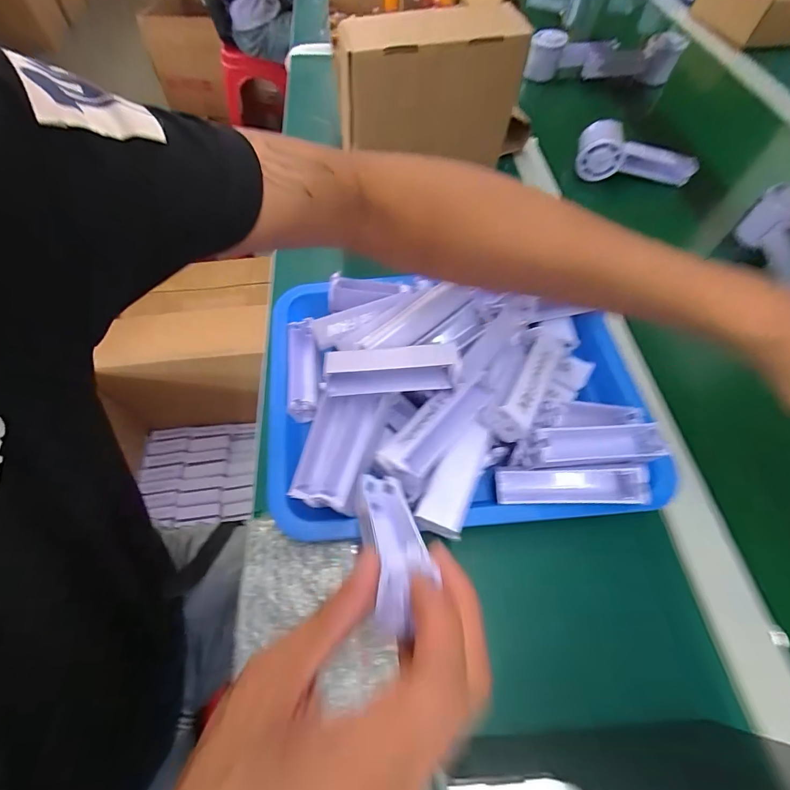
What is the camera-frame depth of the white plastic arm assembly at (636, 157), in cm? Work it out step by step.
Edge pixels: (575, 158), (699, 166)
True span across the view ≈ 17.3 cm
Span in the image = √((699 - 575)² + (166 - 158)²) = 124 px
Focal length ≈ 410 px
Distance = focal length · true span / span in the image = 410 · 17.3 / 124 = 57.2 cm
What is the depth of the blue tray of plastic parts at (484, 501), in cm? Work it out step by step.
Edge pixels: (266, 463), (674, 465)
True span across the view ≈ 36.2 cm
Span in the image = √((674 - 266)² + (465 - 463)²) = 408 px
Distance = focal length · true span / span in the image = 410 · 36.2 / 408 = 36.4 cm
